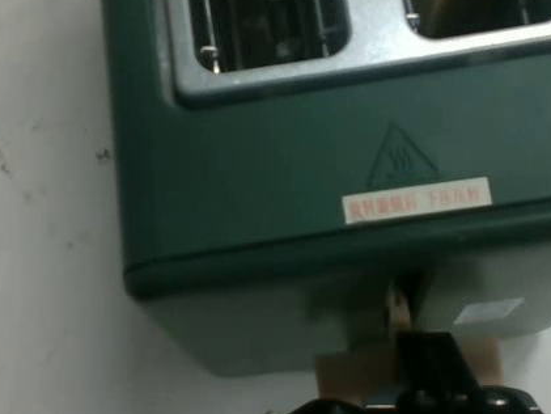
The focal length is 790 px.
Farther one, the surface at 4,89 or the surface at 156,170? surface at 4,89
Compute the depth of the surface at 60,125 in camera coordinates. Answer in m. Digits only. 0.370
What's the camera depth reading for the surface at 537,76 in m? Digits only. 0.174
Please report the distance between the lens and the surface at 50,266. Answer in m. Digits only. 0.345
Depth reading at the surface at 89,273 in m? Digits only. 0.343
Can you tell how far the surface at 198,54 is from the camera in m? Digits only. 0.184
